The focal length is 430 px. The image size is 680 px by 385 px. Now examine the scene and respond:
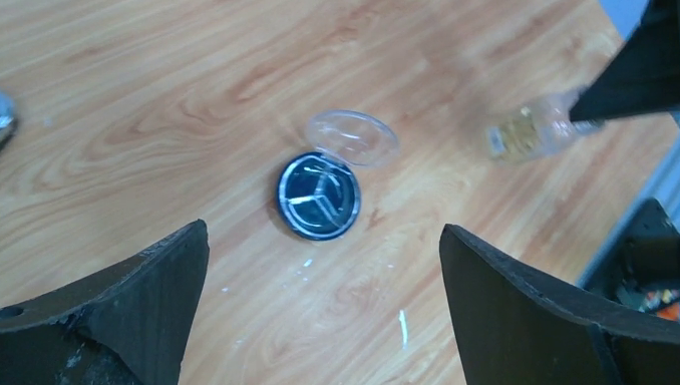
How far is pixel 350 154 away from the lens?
1.295 ft

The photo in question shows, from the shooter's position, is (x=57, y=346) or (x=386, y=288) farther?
(x=386, y=288)

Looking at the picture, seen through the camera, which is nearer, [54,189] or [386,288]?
[54,189]

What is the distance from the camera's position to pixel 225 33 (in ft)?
1.202

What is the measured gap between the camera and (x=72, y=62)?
0.310 meters

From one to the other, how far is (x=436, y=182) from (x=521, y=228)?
0.116 meters

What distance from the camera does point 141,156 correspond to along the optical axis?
31.9 centimetres

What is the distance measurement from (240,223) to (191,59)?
14.0cm

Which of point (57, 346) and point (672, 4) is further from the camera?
point (672, 4)

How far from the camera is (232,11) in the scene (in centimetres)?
37.3

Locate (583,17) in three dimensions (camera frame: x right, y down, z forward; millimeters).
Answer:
(337, -243, 598)

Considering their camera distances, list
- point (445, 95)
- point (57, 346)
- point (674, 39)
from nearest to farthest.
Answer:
1. point (57, 346)
2. point (674, 39)
3. point (445, 95)

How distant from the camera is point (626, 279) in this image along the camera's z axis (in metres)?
0.512

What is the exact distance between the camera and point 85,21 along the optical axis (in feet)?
1.046

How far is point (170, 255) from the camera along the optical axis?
0.110 metres

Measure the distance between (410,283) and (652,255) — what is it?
0.300 meters

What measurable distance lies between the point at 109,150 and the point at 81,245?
70 mm

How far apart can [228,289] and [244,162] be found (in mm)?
101

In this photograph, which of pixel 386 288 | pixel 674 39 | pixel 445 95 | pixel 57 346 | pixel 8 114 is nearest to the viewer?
pixel 57 346

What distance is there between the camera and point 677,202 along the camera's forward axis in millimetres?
608

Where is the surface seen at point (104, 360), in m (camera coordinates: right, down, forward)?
(-0.043, 0.031, 0.079)

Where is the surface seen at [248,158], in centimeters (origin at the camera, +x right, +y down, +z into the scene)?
(-7.6, -2.8, 35.5)

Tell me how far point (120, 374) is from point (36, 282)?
0.248 metres
